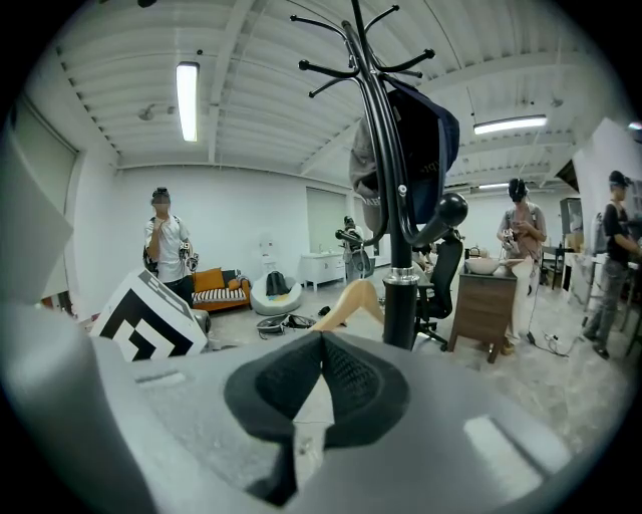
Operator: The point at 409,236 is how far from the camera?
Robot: 6.6in.
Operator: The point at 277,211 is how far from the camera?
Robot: 127.2in.
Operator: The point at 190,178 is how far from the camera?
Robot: 86.8in.
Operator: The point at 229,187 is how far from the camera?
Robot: 104.4in.
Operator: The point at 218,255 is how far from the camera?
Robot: 102.9in.
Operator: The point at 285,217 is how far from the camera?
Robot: 131.2in.
